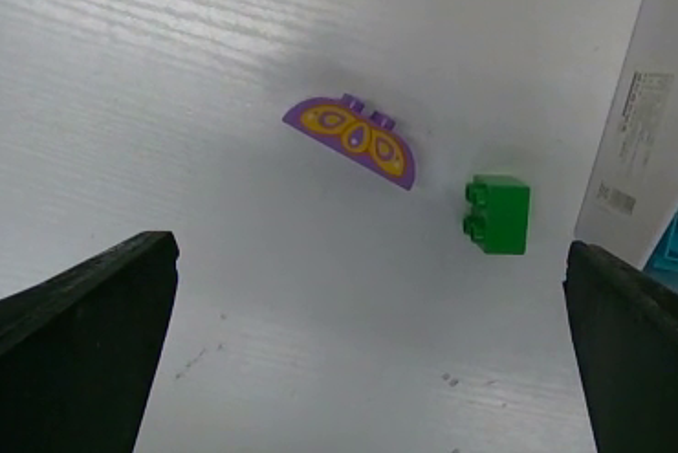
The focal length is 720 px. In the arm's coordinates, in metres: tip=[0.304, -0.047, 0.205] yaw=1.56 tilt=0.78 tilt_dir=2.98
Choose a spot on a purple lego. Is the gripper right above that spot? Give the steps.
Purple lego: at (336, 121)
Going straight down, the gripper lands at: (324, 162)
Gap right in the picture: about 0.004 m
Gap up in the picture: about 0.020 m
Picture right, in the arm's axes = (cos(yaw), sin(yaw)) = (cos(1.56), sin(1.56)) = (0.011, 1.000)
Picture up, in the arm's axes = (-sin(yaw), cos(yaw)) = (-1.000, 0.011)
Move = gap right * picture right + gap up * picture up = 0.004 * (0.011, 1.000) + 0.020 * (-1.000, 0.011) = (-0.020, 0.004) m
Goal = tip + move = (0.304, -0.047) + (-0.020, 0.004) = (0.284, -0.043) m
Distance to move = sqrt((-0.020)^2 + 0.004^2) = 0.02040 m
Lined up (within 0.02 m)? 0.02040 >= 0.02, so no
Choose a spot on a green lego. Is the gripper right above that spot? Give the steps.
Green lego: at (499, 198)
Going straight down, the gripper lands at: (324, 162)
Gap right in the picture: about 0.076 m
Gap up in the picture: about -0.013 m
Picture right, in the arm's axes = (cos(yaw), sin(yaw)) = (cos(1.56), sin(1.56)) = (0.011, 1.000)
Picture up, in the arm's axes = (-sin(yaw), cos(yaw)) = (-1.000, 0.011)
Move = gap right * picture right + gap up * picture up = 0.076 * (0.011, 1.000) + (-0.013) * (-1.000, 0.011) = (0.014, 0.076) m
Goal = tip + move = (0.304, -0.047) + (0.014, 0.076) = (0.318, 0.029) m
Distance to move = sqrt(0.014^2 + 0.076^2) = 0.077 m
Lined up (within 0.02 m)? 0.077 >= 0.02, so no
